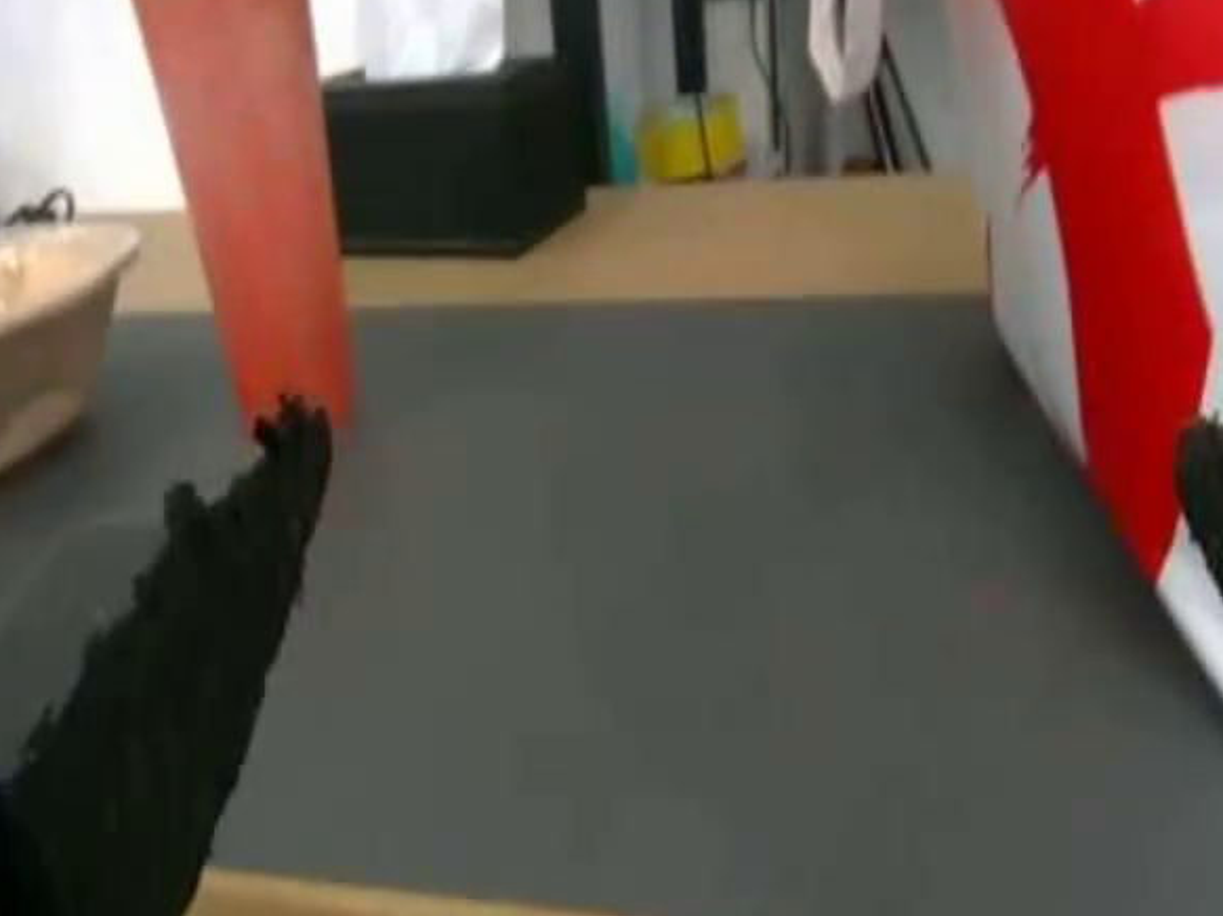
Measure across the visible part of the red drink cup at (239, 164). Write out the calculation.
Real size ≈ 6.8 cm
Edges: (174, 171), (329, 155)
Apparent size = √((329 − 174)² + (171 − 155)²) = 156 px
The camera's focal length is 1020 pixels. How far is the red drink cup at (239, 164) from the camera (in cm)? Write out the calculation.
Distance from the camera = focal length × real size ÷ apparent size = 1020 × 6.8 ÷ 156 = 44.5 cm
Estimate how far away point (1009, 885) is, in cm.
24.9
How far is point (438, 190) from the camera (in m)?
0.752
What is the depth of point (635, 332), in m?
0.598
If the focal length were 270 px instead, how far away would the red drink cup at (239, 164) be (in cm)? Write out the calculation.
Distance from the camera = focal length × real size ÷ apparent size = 270 × 6.8 ÷ 156 = 11.8 cm
